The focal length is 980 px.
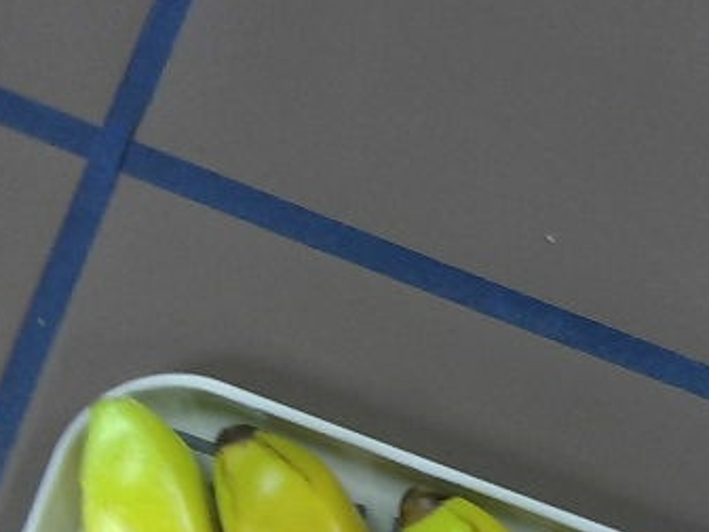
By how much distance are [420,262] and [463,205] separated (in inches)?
0.83

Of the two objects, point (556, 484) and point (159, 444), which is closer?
point (159, 444)

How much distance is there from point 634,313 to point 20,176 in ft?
0.598

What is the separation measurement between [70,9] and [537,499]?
0.196 m

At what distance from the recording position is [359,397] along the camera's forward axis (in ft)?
0.940

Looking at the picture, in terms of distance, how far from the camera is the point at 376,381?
0.941ft

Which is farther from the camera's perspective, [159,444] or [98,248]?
[98,248]

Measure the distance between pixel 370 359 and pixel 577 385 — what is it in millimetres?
62

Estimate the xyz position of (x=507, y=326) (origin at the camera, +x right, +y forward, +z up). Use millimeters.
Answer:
(45, 287, -18)

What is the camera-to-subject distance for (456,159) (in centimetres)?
29.1

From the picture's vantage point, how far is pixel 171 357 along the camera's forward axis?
289mm

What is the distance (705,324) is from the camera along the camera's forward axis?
28.5 centimetres

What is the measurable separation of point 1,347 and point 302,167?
9.9 centimetres

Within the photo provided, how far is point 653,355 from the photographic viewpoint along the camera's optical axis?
28.5 centimetres

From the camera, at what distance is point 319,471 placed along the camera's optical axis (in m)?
0.258

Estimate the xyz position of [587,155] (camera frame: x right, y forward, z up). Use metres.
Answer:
(0.070, 0.290, 0.033)

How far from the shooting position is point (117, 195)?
29.3 centimetres

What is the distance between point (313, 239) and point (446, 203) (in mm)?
40

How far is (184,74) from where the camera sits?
0.295m

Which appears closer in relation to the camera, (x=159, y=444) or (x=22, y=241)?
(x=159, y=444)

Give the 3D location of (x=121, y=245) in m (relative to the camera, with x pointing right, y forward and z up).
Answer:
(-0.066, 0.292, 0.006)
